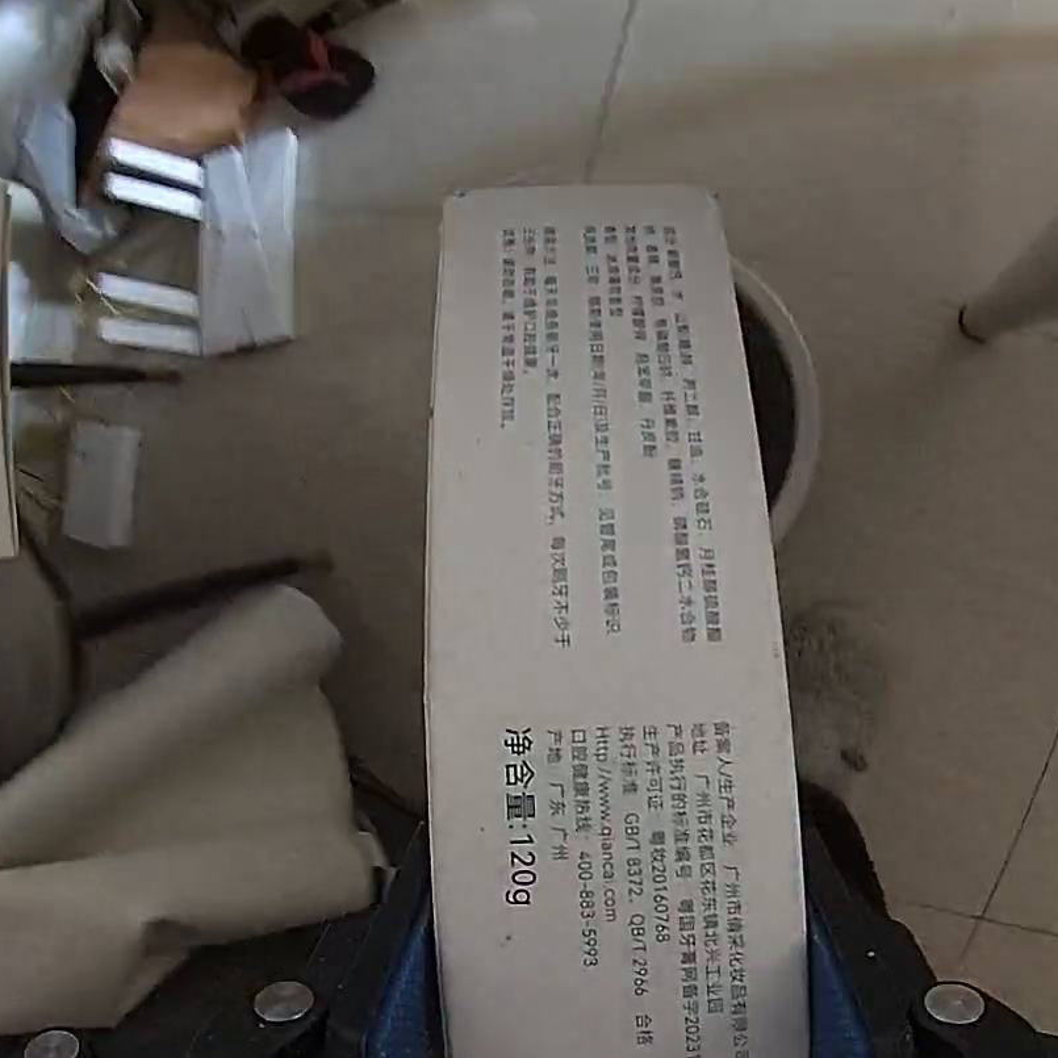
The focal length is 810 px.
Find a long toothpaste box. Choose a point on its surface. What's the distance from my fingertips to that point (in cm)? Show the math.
Where the fingertips would meet: at (622, 860), depth ≈ 12.9 cm
Long toothpaste box: at (617, 799), depth ≈ 9.8 cm
Forward = object depth - fingertip depth = 9.8 - 12.9 = -3.1 cm
Right of the fingertips ≈ -0.1 cm
Down from the fingertips ≈ -1.7 cm
Straight-line distance = √(forward² + right² + down²) = √((-3.1)² + (-0.1)² + (-1.7)²) = 3.5 cm
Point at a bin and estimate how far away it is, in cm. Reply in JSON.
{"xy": [787, 392], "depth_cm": 48.9}
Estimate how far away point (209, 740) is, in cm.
64.2
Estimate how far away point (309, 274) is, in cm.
80.1
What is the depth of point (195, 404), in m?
0.870
